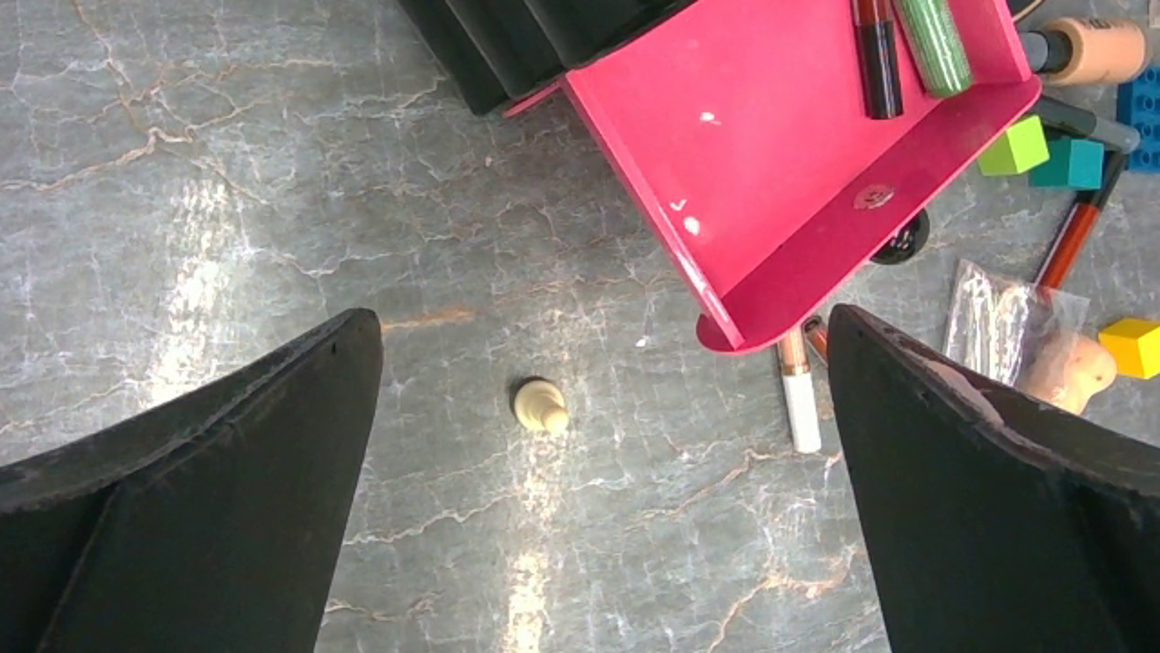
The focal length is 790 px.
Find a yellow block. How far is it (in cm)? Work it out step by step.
Location: (1139, 343)
Opposite edges: (1125, 317), (1154, 374)
Apparent size = sqrt((1154 - 1125)^2 + (374 - 317)^2) = 64 px
Real size: about 3.4 cm
Depth = focal length * real size / apparent size = 790 * 3.4 / 64 = 42.0 cm
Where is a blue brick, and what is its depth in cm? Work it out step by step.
Location: (1144, 104)
Opposite edges: (1142, 171), (1146, 69)
Apparent size = sqrt((1146 - 1142)^2 + (171 - 69)^2) = 102 px
Real size: about 5.9 cm
Depth = focal length * real size / apparent size = 790 * 5.9 / 102 = 45.7 cm
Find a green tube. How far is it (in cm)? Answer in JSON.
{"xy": [947, 66], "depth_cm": 31.7}
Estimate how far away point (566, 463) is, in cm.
34.5
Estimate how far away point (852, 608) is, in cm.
40.2
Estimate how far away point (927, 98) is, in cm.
32.9
